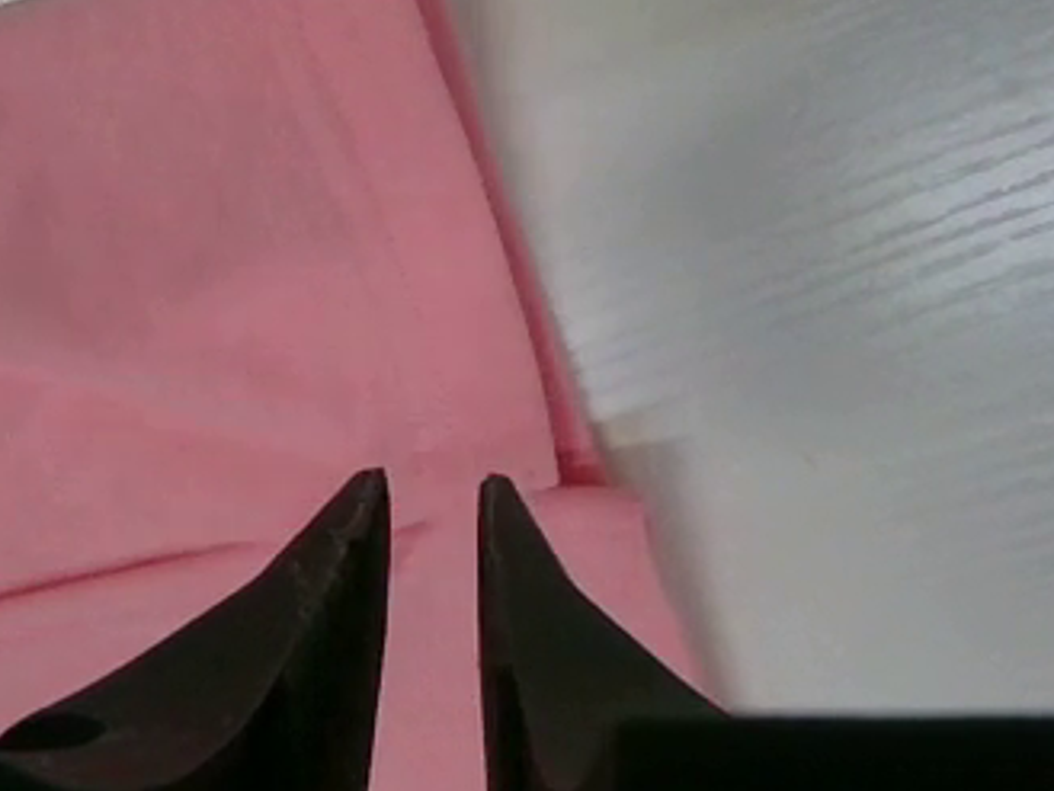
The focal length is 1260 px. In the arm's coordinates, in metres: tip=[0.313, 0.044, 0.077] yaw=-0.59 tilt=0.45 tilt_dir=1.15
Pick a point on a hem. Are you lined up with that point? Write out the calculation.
Hem: at (424, 190)
Spot straight below the gripper: (478, 295)
Offset right in the picture ≈ -0.008 m
Offset up in the picture ≈ 0.017 m
Picture right, in the arm's axes = (cos(yaw), sin(yaw)) = (cos(-0.59), sin(-0.59)) = (0.831, -0.556)
Picture up, in the arm's axes = (-sin(yaw), cos(yaw)) = (0.556, 0.831)
Move = offset right · picture right + offset up · picture up = -0.008 · (0.831, -0.556) + 0.017 · (0.556, 0.831) = (0.003, 0.019) m
Goal = tip + move = (0.313, 0.044) + (0.003, 0.019) = (0.316, 0.063) m
Length of the move = √(0.003² + 0.019²) = 0.019 m
Lined up (within 0.02 m)? 0.019 < 0.02, so yes
